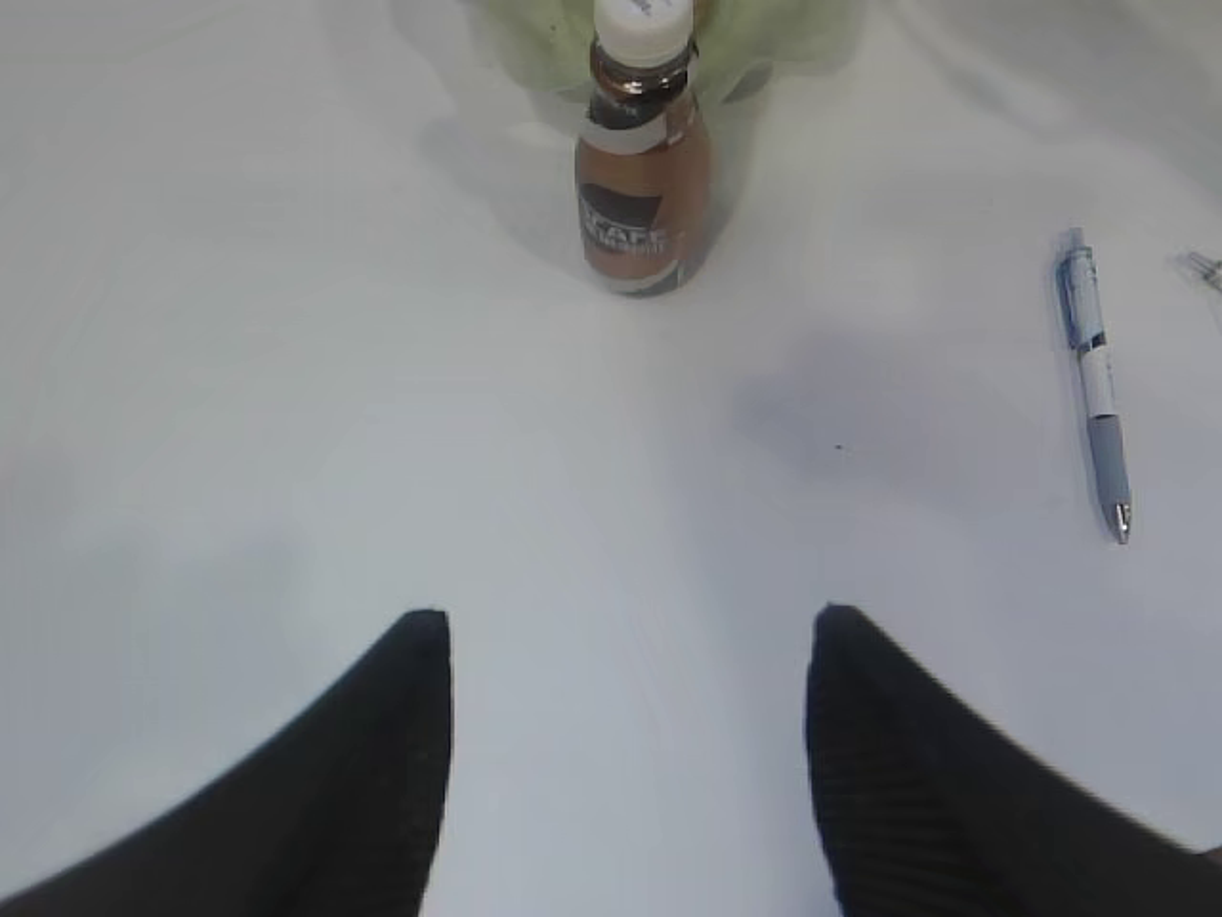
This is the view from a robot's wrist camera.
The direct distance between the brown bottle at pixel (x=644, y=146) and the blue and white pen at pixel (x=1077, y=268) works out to 22.4 centimeters.
